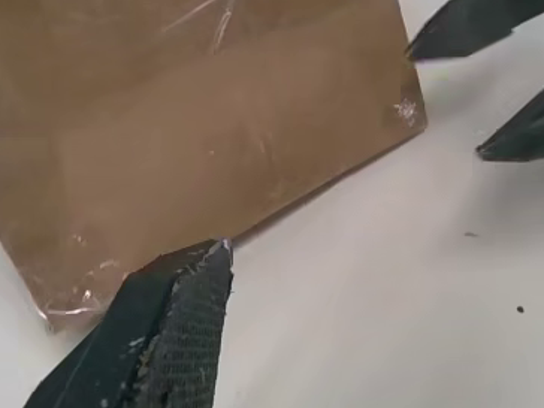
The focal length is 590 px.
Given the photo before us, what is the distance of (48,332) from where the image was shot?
249 millimetres

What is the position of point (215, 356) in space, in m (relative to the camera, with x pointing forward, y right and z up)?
(0.094, -0.008, -0.024)

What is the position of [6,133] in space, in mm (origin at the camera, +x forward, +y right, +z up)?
(218, -91, 25)

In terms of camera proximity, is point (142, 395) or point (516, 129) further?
point (516, 129)

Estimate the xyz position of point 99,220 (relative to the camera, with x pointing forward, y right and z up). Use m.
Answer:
(0.239, -0.066, -0.006)

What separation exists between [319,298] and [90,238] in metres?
0.09

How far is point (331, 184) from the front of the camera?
0.958ft

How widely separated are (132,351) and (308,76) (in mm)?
219

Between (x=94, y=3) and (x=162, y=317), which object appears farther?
(x=94, y=3)

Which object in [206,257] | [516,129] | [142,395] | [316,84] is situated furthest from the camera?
[316,84]

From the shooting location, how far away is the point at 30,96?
21.7 cm

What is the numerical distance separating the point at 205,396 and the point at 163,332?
0.065 feet

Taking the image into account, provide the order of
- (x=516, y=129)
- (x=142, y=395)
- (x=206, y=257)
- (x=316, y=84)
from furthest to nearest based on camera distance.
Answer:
(x=316, y=84) > (x=516, y=129) > (x=206, y=257) > (x=142, y=395)

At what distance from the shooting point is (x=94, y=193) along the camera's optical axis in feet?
0.78

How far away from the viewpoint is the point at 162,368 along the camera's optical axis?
0.07 meters

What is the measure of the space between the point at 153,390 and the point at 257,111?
0.21m

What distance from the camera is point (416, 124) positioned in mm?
306

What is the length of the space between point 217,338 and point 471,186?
0.22m

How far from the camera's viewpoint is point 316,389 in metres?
0.22

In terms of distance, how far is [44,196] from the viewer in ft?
0.75

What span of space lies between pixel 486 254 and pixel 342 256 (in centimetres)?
6.3

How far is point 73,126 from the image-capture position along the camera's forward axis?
22.7 centimetres

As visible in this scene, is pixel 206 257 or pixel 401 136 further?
pixel 401 136
